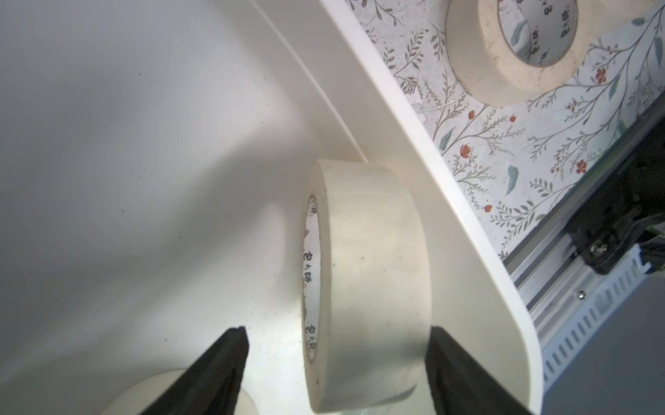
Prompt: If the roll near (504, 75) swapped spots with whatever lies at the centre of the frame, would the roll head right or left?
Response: left

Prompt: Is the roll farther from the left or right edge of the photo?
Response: left

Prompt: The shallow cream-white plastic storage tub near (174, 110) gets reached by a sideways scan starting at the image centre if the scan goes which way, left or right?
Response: left

